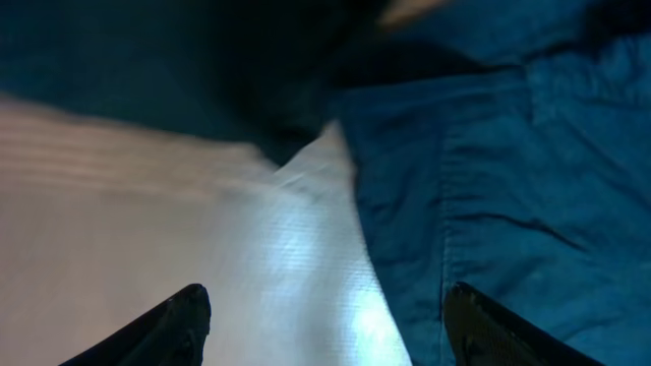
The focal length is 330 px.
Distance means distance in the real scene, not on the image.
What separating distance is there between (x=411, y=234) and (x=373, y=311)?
67 millimetres

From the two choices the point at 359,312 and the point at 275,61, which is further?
the point at 359,312

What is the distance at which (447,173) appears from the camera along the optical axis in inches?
8.36

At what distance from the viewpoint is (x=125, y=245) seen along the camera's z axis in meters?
0.229

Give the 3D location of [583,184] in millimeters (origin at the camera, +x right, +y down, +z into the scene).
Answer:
(169, 1, 216)

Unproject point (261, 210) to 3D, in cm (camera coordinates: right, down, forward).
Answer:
(-4.4, 1.8, 22.2)

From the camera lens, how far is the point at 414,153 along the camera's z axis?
0.685 feet

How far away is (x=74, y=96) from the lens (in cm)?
17.2

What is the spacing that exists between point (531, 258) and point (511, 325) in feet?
0.630

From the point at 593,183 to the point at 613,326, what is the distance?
118mm

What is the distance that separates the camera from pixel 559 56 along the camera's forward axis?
19.3 cm

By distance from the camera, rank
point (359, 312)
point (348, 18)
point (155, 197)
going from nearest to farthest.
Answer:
point (348, 18) < point (155, 197) < point (359, 312)

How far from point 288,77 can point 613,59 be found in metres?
0.192

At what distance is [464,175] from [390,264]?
3.11 inches

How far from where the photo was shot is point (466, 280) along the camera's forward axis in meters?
0.234

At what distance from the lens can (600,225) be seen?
22.3 cm

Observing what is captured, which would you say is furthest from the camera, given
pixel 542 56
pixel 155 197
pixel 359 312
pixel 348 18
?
pixel 359 312

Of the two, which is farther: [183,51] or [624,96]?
[624,96]

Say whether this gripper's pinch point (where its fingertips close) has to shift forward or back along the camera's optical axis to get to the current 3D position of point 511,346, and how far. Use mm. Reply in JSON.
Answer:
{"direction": "back", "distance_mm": 32}

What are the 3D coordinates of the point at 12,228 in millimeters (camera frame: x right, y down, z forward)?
(-216, 31, 225)

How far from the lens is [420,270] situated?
0.232 meters

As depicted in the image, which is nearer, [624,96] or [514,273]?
[624,96]

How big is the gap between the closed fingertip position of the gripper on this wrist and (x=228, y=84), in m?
0.125

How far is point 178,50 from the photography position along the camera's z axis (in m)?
0.163

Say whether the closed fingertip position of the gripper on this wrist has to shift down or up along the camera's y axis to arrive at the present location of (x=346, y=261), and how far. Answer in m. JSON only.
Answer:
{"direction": "down", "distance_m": 0.021}

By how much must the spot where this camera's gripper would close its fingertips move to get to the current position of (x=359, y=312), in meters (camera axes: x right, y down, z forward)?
(0.025, 0.062, 0.149)
